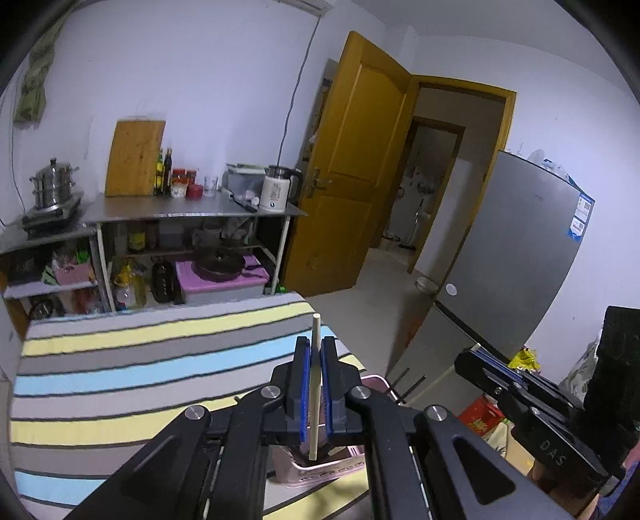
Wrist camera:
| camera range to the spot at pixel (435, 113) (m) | 2.3 |
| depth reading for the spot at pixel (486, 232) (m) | 0.8 |
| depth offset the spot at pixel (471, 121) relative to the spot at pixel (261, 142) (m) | 0.6 |
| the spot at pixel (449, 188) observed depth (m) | 2.5 |
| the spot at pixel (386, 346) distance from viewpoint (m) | 1.7 |
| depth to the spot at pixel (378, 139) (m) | 1.5 |
